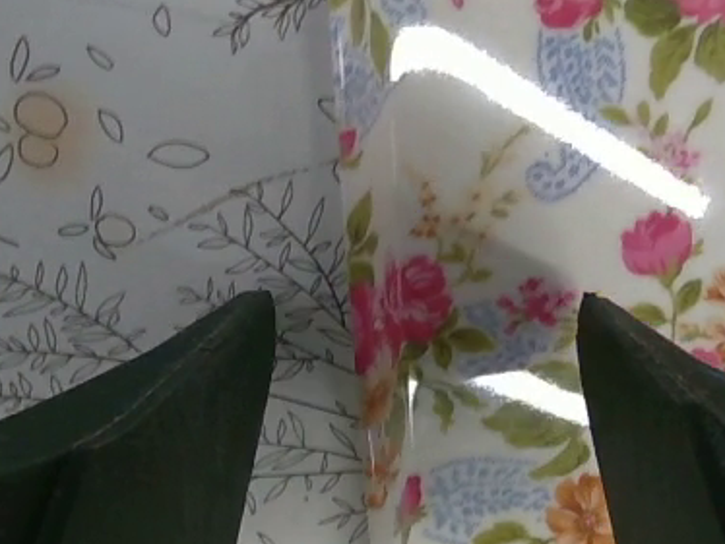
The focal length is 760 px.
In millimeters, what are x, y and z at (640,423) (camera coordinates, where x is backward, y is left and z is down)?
(-103, -38, 21)

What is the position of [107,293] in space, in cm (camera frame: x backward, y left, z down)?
(-15.1, 4.8, 0.4)

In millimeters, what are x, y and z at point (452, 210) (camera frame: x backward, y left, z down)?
(-150, -18, -12)

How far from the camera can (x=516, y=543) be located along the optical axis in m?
0.17

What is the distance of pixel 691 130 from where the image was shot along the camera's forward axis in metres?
0.15

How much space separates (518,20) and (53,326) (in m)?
0.11

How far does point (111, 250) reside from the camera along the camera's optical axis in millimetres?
148

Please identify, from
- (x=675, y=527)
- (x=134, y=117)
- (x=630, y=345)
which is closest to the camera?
(x=675, y=527)

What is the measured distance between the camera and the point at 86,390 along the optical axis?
3.85 inches

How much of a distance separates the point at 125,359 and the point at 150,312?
0.01m

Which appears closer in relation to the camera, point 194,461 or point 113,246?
point 194,461

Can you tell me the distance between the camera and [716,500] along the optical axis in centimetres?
7.6

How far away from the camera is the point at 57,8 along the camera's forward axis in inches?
5.29

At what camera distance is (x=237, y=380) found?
0.12 m

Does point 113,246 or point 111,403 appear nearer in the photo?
point 111,403

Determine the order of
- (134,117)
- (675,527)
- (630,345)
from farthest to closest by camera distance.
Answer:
(134,117) → (630,345) → (675,527)

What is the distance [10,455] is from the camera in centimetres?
7.4

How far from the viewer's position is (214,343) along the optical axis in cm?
11.5

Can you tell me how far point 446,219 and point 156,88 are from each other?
0.06 meters

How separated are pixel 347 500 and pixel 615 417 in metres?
0.07

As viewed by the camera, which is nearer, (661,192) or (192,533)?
(192,533)

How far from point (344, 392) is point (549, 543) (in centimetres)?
6.1

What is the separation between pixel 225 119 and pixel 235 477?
2.50 inches
